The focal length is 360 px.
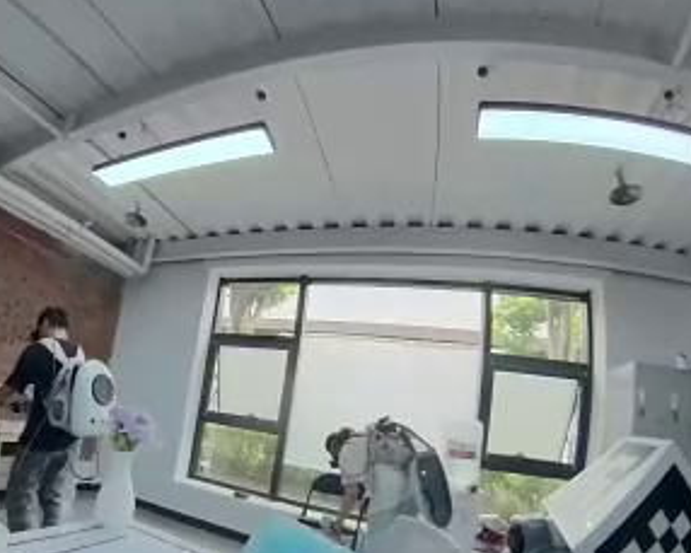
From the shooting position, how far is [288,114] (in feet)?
7.503

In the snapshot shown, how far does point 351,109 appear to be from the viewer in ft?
7.450

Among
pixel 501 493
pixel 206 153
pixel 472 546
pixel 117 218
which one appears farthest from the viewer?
pixel 117 218

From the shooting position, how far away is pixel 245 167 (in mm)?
2760

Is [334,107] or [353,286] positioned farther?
[353,286]

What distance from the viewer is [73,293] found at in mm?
3000

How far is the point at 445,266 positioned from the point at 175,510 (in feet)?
11.035

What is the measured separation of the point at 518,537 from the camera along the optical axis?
17.4 centimetres

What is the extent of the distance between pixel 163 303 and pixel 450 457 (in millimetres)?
3137

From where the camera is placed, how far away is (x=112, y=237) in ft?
11.995

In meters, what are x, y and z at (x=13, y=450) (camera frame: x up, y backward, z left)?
(-1.347, -1.944, 2.713)

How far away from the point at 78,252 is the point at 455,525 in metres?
4.133

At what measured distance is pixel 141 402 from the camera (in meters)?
3.215

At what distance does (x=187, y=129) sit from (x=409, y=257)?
208.3cm

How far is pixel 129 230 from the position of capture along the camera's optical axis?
11.604 ft

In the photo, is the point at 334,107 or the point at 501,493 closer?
the point at 334,107

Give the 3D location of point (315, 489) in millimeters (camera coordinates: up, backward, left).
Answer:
(-1681, -2659, 148)

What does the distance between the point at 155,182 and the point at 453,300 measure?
278.7 centimetres

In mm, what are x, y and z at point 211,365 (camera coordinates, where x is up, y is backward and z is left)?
(-897, -3547, 1354)

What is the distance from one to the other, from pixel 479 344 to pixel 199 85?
2.913 m

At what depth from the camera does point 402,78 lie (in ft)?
6.755

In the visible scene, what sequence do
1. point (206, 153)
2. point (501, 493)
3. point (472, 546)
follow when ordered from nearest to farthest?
point (206, 153), point (472, 546), point (501, 493)
